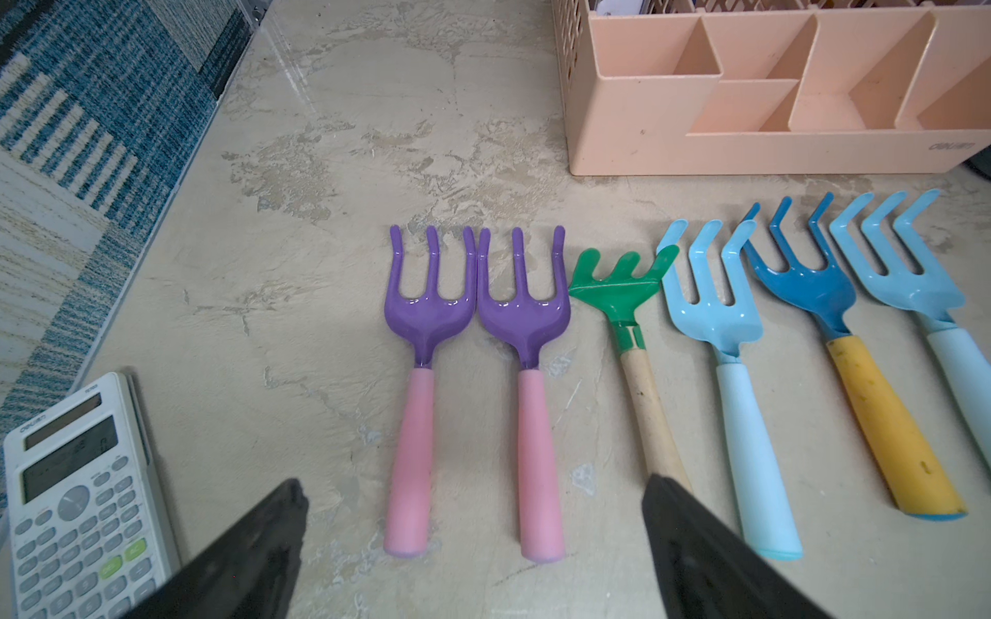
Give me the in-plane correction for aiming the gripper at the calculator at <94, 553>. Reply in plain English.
Translate 230 mm left and 131 mm down.
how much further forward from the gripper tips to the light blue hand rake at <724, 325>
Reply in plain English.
Close to 159 mm.
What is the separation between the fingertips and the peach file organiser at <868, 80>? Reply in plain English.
roughly 434 mm
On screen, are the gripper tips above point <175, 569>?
Yes.
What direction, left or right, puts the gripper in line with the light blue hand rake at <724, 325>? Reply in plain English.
Should be right.
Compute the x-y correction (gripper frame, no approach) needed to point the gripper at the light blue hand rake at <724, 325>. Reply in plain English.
You'd move 180 mm right and 43 mm down.
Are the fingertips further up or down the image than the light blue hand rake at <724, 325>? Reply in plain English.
In the image, the fingertips appear further down.
